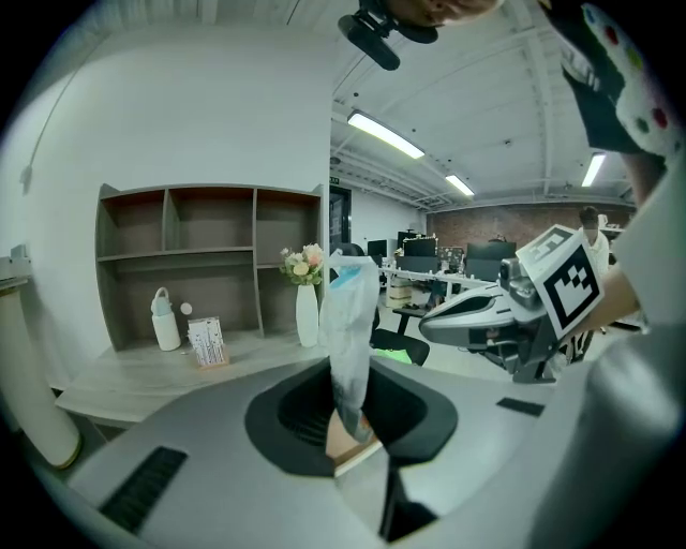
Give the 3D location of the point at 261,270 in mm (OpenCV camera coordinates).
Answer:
(-348, -18, 636)

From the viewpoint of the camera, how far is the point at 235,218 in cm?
55.5

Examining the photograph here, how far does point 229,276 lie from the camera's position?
0.573 metres

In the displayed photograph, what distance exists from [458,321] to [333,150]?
286.9cm

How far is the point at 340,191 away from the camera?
141.71 inches

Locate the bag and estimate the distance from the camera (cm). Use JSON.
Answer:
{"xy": [351, 321], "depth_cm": 7.6}

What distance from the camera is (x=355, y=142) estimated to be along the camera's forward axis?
7.071 ft

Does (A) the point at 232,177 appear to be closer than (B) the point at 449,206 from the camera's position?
Yes

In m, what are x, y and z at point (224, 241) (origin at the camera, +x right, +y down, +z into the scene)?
(-0.469, -0.131, 0.546)

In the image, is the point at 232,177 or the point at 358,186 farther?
the point at 358,186

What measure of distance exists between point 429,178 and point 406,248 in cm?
206.8

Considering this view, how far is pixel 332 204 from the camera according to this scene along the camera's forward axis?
3944 millimetres

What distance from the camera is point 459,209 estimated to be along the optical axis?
163.17 inches

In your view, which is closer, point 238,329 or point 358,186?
point 238,329

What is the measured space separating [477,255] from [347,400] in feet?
7.537

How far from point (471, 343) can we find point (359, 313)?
0.460 feet

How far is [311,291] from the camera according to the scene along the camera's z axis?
19.95 inches

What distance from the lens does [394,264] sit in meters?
2.998
